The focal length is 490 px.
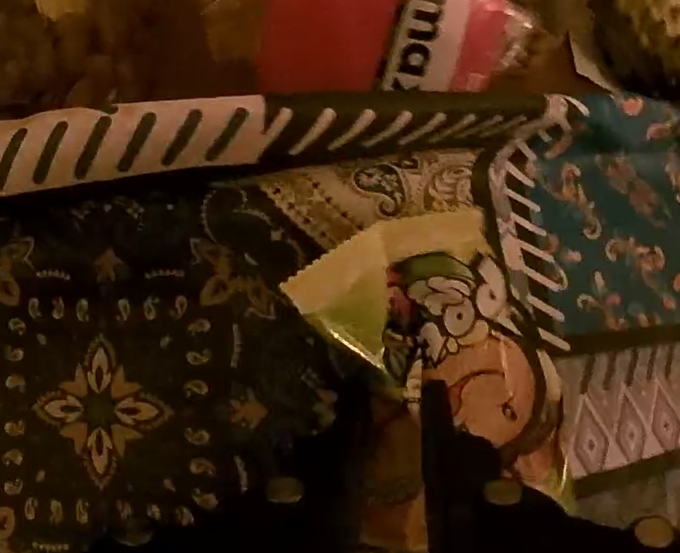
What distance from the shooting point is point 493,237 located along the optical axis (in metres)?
0.154

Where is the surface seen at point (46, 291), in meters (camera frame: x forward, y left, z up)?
(0.127, 0.087, -0.004)

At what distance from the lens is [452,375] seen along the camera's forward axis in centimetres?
11.6

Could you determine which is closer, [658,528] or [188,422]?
[658,528]

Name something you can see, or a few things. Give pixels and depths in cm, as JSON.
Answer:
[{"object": "wrapper", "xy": [460, 350], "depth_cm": 11.9}, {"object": "patterned cloth", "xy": [92, 398], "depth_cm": 11.9}]

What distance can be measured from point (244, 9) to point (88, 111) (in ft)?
0.141

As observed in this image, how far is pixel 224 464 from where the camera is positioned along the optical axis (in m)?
0.119

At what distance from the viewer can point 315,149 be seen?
116 mm

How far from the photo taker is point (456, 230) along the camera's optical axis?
0.434 feet

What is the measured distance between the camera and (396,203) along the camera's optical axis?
0.152 meters

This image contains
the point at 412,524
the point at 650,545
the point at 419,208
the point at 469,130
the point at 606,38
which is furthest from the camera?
the point at 606,38

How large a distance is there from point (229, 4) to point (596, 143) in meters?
0.134

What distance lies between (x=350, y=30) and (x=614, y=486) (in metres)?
0.154

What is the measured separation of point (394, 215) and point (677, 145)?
136 mm

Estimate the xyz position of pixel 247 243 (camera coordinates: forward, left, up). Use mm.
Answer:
(142, 27, 9)

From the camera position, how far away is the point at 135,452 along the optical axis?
0.117 m

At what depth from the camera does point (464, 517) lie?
0.237 ft

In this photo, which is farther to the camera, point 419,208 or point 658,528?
point 419,208
